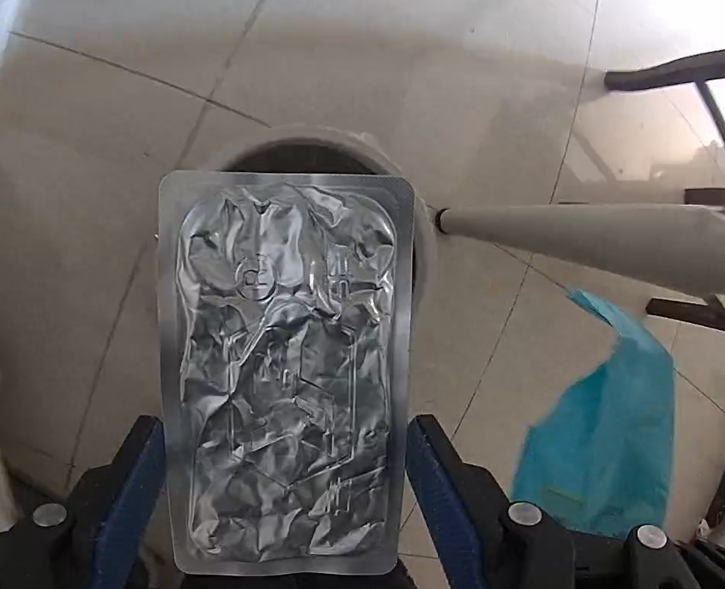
the crumpled silver foil pouch at pixel (287, 370) z distance from camera - 0.104m
the white bin at pixel (425, 242) range from camera - 0.389m
proximity winner point (91, 405) vs point (523, 141) - point (91, 405)
further back: point (600, 237) or point (343, 211) - point (600, 237)
